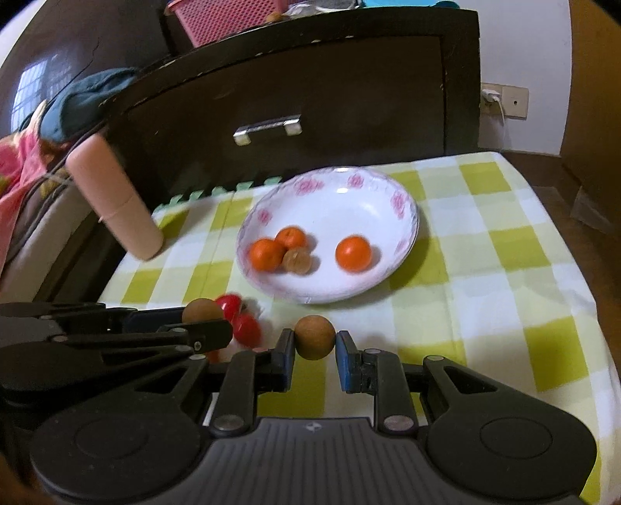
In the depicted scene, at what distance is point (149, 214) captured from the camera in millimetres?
335

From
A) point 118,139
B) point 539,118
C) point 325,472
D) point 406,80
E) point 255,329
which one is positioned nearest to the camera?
point 325,472

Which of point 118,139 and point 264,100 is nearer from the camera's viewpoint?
point 264,100

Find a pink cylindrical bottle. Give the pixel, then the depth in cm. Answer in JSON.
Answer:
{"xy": [113, 202], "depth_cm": 27.6}

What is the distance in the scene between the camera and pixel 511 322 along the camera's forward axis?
0.19 m

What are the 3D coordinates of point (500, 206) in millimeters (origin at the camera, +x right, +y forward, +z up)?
(204, 262, 69)

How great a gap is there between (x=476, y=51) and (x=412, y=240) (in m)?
0.24

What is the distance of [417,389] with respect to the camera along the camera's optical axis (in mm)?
87

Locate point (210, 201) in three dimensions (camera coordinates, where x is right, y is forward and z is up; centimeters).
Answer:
(-15.1, 40.2, 10.1)

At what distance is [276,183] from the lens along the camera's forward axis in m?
0.39

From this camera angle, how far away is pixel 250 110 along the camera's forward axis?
31.9 cm

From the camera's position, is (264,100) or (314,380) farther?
(264,100)

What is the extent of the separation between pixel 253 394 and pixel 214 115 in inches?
14.48

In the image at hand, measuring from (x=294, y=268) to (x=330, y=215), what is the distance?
8.6cm

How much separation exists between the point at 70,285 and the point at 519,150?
1.04 metres

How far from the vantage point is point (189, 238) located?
36.2cm

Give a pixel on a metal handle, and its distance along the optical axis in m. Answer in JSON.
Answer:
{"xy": [268, 128], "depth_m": 0.321}

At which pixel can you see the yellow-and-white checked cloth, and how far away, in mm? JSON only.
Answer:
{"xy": [504, 272], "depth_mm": 219}

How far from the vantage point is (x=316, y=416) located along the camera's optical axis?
7.68 inches

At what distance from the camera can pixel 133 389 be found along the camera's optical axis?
6.7 centimetres
